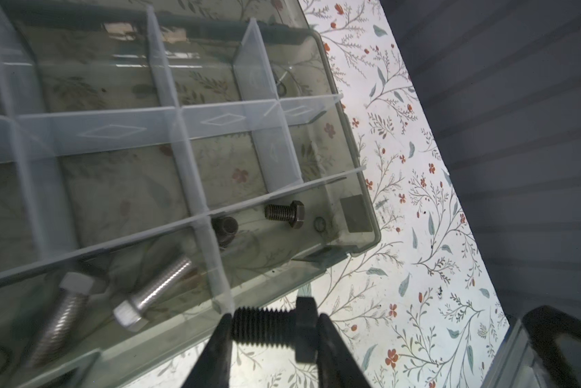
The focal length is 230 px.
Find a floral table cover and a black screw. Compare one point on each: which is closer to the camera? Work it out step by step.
Floral table cover: pixel (408, 299), depth ≈ 28.7 cm
Black screw: pixel (277, 212), depth ≈ 20.8 cm
Depths: 20.8 < 28.7
Closer: black screw
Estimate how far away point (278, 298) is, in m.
0.157
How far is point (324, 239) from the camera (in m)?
0.243
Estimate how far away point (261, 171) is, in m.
0.223
